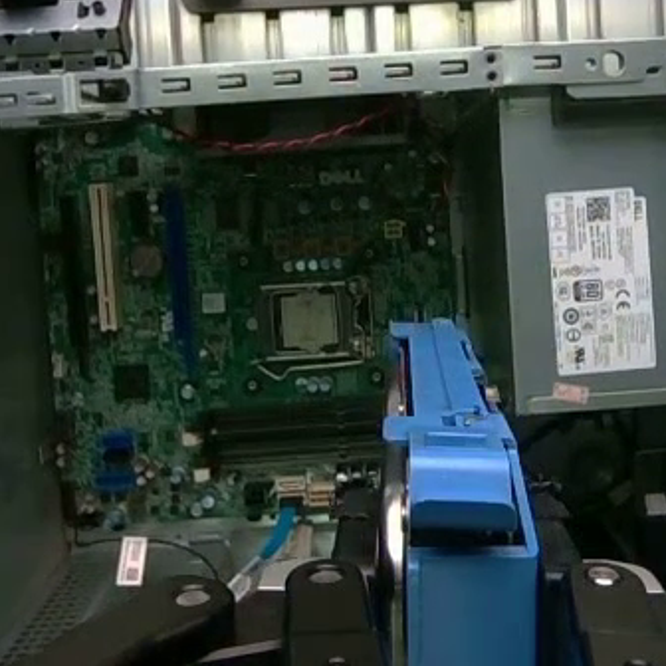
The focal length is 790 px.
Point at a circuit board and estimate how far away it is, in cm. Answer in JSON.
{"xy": [226, 288], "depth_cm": 46.6}
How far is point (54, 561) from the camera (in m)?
0.458
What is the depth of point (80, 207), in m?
0.461
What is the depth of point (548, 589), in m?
0.122
